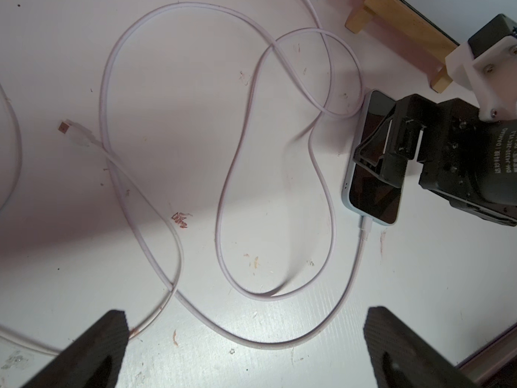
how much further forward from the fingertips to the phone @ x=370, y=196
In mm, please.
That'd be 187 millimetres.
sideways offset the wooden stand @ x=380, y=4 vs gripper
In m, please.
I'd say 0.152 metres to the right.
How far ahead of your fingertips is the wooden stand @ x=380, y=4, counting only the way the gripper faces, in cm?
Around 27.6 centimetres to go.
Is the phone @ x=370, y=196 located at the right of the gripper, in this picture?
yes
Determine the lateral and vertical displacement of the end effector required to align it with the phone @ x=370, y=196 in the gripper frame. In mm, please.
It's 142 millimetres to the right and 62 millimetres down in the gripper's frame.
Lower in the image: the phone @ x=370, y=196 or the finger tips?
In the image, the finger tips appear lower than the phone @ x=370, y=196.
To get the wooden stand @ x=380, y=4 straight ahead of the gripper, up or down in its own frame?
It's up in the gripper's frame.
